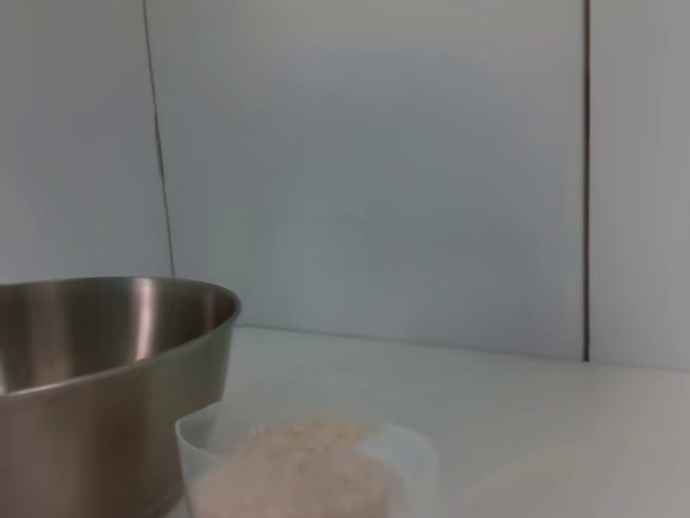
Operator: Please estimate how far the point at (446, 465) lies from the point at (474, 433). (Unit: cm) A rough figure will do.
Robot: about 4 centimetres
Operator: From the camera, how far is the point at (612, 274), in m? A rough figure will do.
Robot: about 0.47 metres
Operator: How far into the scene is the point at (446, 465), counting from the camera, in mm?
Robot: about 357 millimetres
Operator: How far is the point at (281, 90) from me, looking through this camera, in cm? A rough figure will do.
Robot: about 56 centimetres
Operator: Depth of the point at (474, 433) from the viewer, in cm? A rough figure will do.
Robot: about 39 centimetres
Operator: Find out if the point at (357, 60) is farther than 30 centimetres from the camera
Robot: yes
